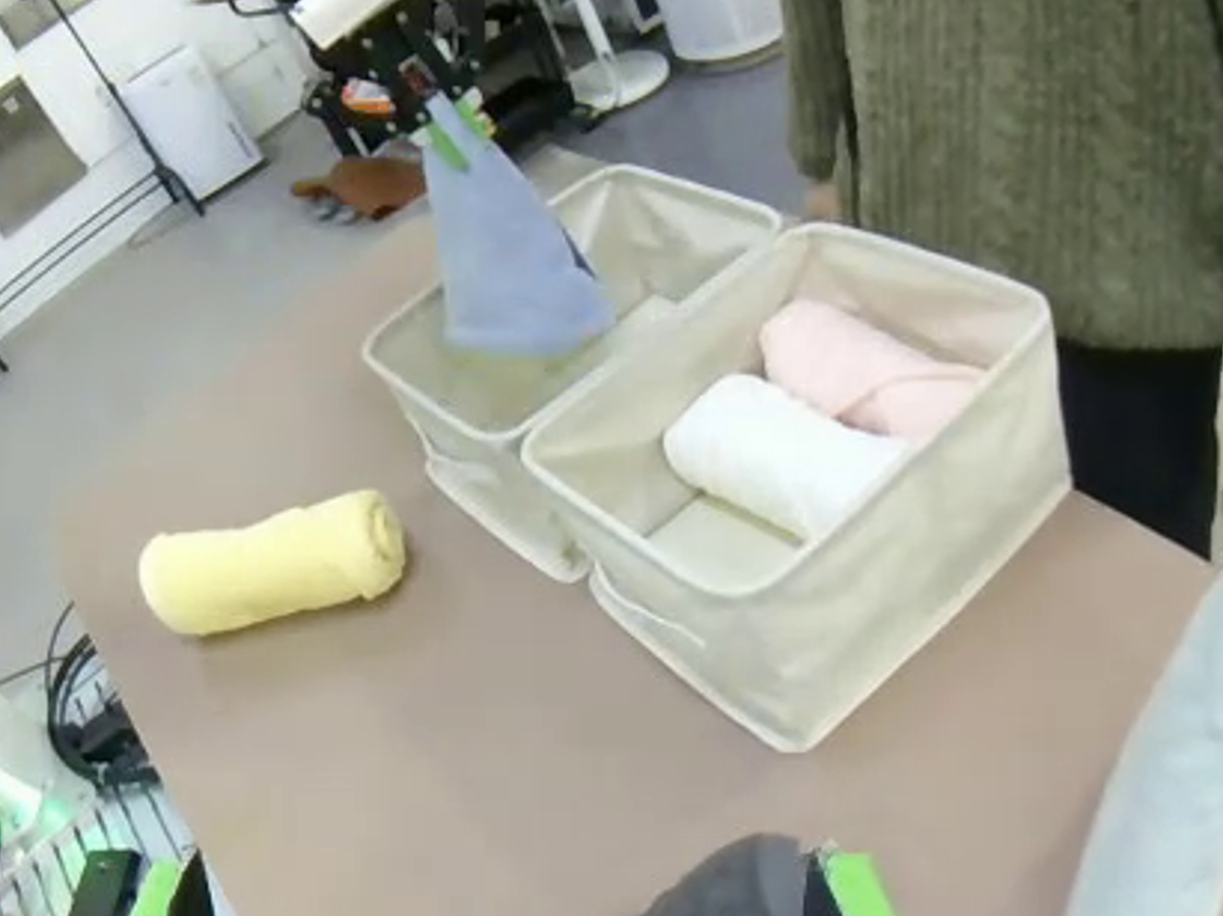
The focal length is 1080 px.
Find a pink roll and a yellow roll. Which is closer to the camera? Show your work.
Pink roll: pixel (852, 370), depth ≈ 68.0 cm
Yellow roll: pixel (322, 554), depth ≈ 80.8 cm
Depths: 68.0 < 80.8
Closer to the camera: pink roll
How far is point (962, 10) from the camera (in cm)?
57.9
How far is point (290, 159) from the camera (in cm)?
408.4
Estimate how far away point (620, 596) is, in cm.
68.4
